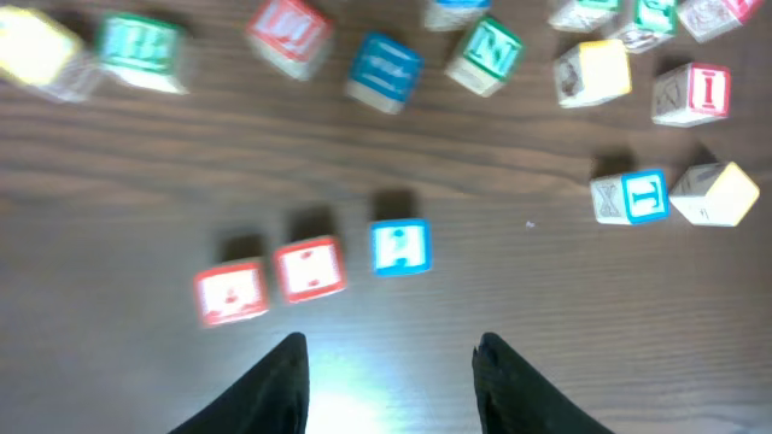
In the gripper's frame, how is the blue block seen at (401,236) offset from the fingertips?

0.7 cm to the right, 3.5 cm down, 12.4 cm forward

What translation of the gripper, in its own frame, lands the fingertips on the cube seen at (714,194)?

21.3 cm to the right, 2.6 cm down, 16.3 cm forward

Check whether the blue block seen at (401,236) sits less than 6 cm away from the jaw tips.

No

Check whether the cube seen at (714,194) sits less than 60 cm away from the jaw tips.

Yes

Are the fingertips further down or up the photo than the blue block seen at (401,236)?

Down

